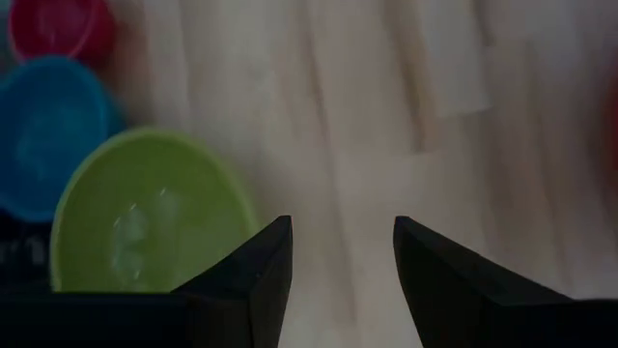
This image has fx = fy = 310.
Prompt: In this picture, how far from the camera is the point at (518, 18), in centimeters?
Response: Close to 24.9 cm.

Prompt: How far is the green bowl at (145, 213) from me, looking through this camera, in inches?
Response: 12.6 in or so.

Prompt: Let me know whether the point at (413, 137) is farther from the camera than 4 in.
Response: yes

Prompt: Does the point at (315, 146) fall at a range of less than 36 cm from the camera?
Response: yes

